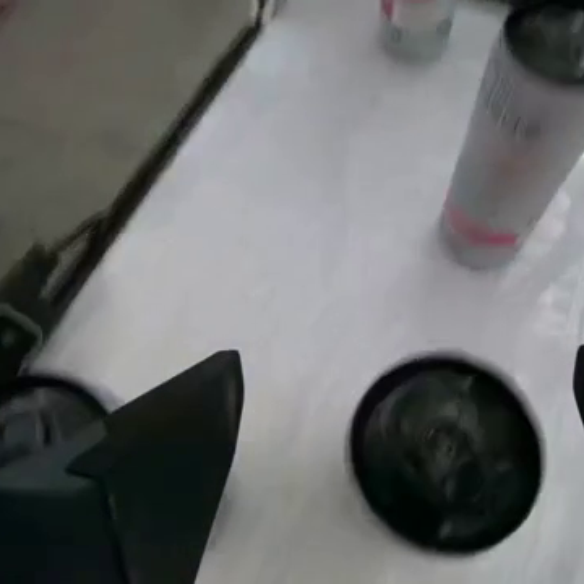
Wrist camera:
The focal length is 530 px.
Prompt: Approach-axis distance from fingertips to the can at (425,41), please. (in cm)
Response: 34.2 centimeters

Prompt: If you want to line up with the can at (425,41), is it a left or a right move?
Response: right

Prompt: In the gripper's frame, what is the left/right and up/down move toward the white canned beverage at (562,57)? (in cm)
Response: right 7.3 centimeters, then up 6.8 centimeters

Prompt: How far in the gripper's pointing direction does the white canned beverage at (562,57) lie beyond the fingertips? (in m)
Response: 0.138 meters

